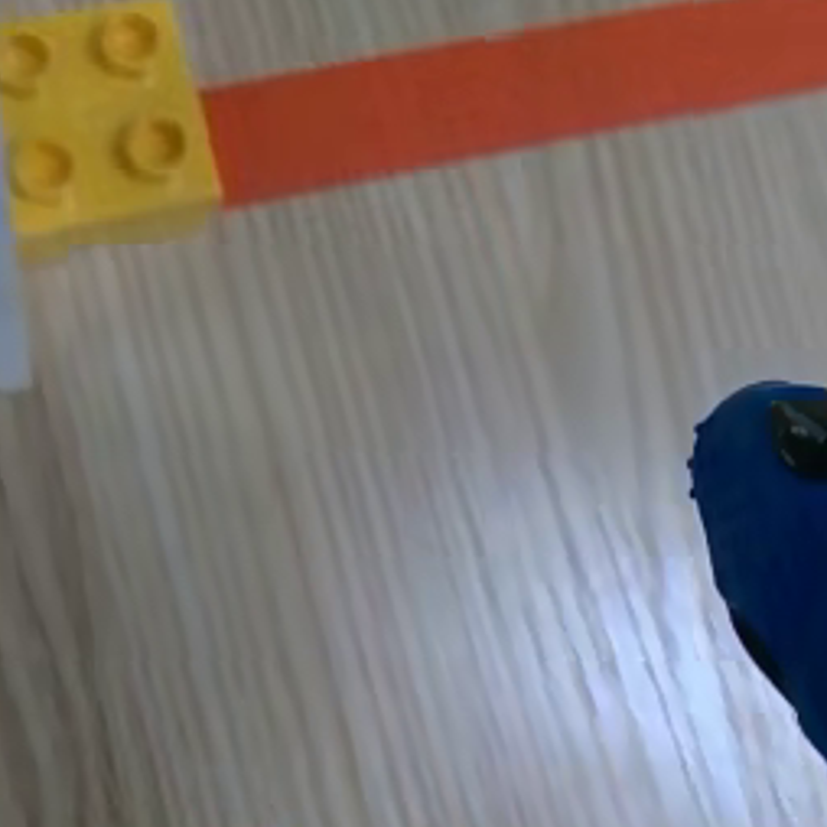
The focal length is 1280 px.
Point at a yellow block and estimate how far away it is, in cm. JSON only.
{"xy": [105, 141], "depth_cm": 18.1}
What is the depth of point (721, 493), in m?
0.107
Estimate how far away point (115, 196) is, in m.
0.180
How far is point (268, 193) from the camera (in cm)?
20.4
